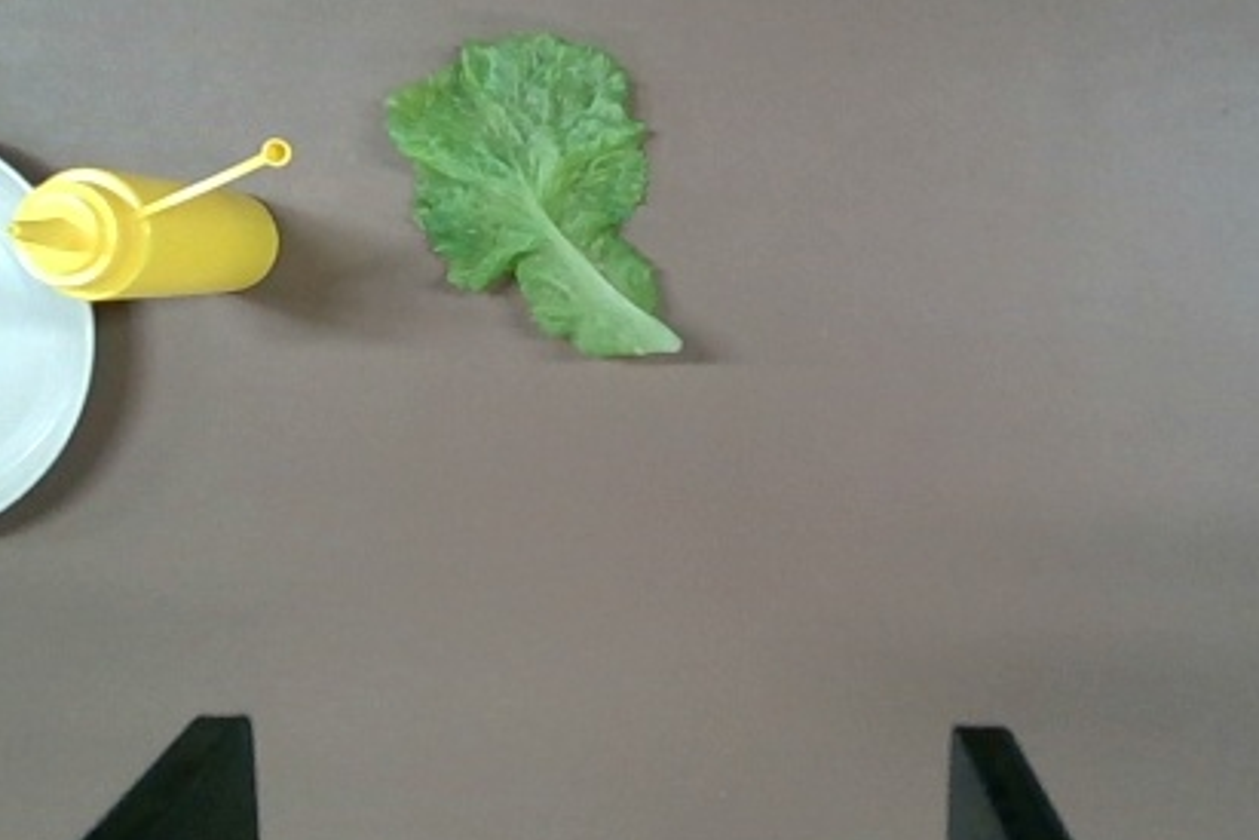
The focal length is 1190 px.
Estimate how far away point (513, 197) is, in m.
0.541
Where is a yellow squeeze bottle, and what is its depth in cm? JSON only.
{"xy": [108, 237], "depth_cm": 41.4}
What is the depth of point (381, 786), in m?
0.576
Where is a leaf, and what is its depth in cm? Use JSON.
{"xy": [522, 139], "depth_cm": 54.4}
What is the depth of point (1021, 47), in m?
0.557
